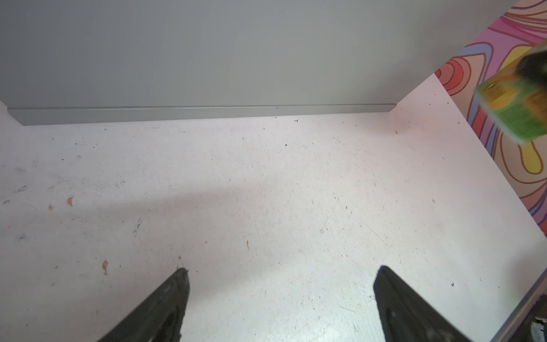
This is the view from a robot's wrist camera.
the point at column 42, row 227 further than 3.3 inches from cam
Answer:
Yes.
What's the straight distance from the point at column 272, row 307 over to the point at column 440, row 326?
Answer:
7.0 inches.
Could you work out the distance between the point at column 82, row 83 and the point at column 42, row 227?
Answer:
4.6 inches.
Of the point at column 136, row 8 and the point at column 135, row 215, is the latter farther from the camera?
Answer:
Yes.
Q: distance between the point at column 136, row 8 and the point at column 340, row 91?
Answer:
9.9 inches.
